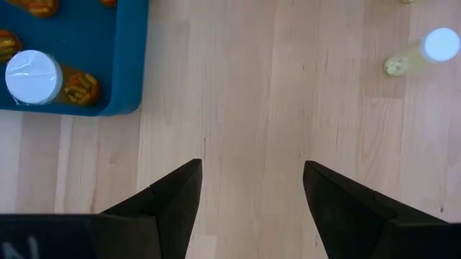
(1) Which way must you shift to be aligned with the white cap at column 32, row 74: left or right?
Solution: Left.
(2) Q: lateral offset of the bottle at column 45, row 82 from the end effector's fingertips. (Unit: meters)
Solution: 0.169 meters to the left.
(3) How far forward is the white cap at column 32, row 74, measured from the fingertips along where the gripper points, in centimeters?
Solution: 10.3 centimeters.
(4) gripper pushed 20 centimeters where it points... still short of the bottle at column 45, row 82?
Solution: No.
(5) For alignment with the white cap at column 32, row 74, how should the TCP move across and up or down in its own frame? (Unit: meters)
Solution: 0.179 meters to the left and 0.035 meters up.
